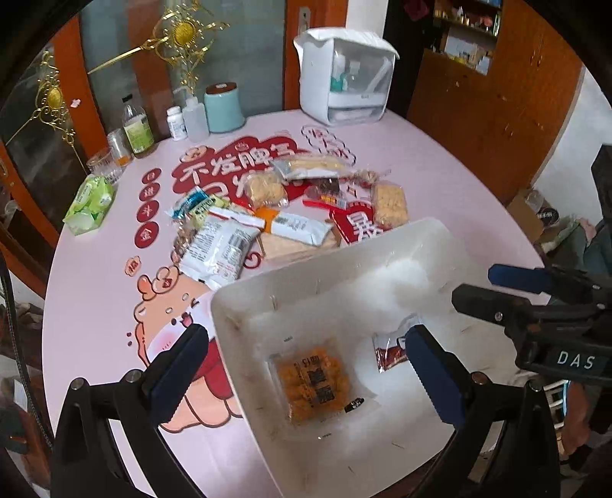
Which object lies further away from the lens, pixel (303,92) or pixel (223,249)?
pixel (303,92)

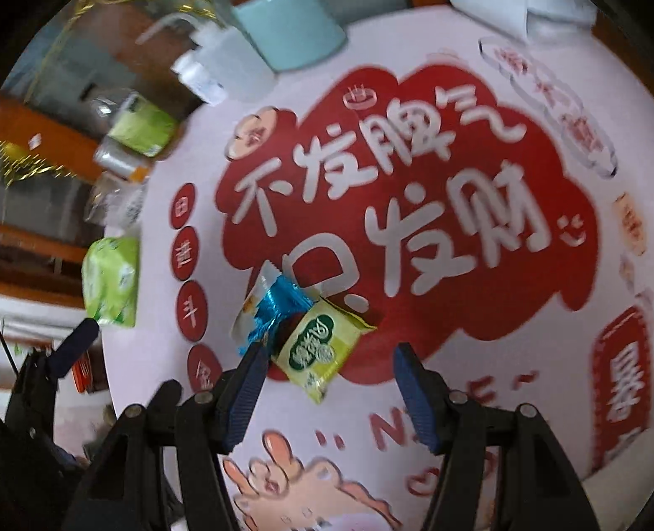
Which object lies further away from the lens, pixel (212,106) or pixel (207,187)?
pixel (212,106)

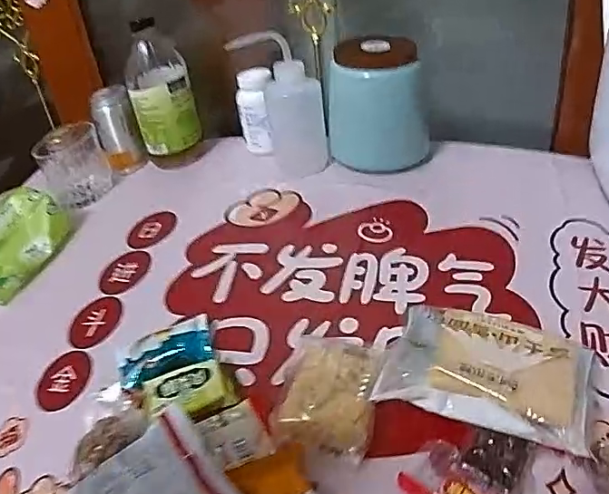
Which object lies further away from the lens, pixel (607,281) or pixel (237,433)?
pixel (607,281)

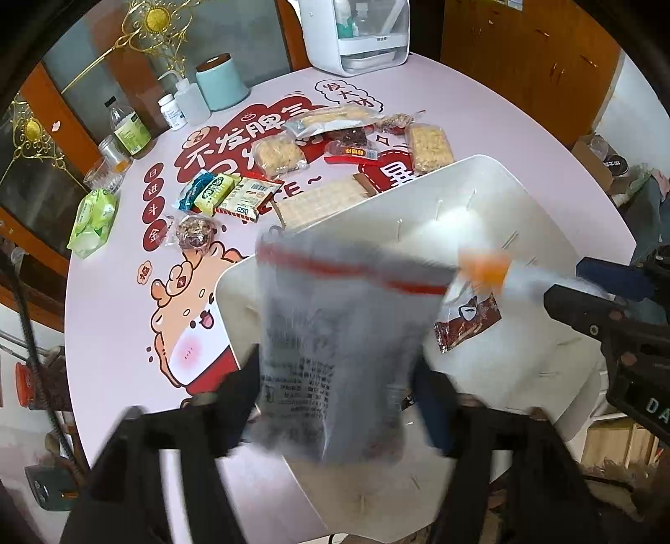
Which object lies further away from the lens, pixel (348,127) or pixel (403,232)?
pixel (348,127)

